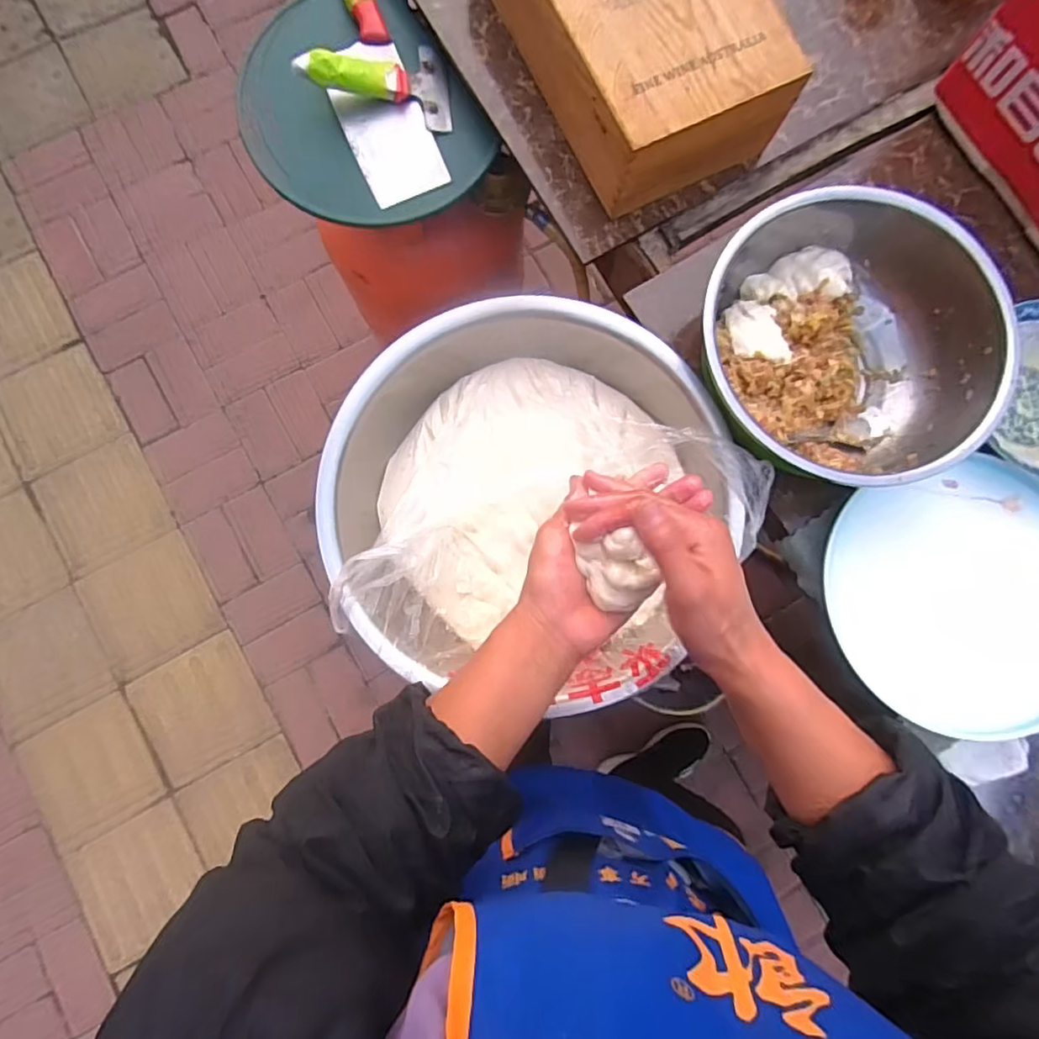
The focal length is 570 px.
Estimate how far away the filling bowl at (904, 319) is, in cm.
53.1
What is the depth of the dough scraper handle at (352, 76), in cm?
61.2
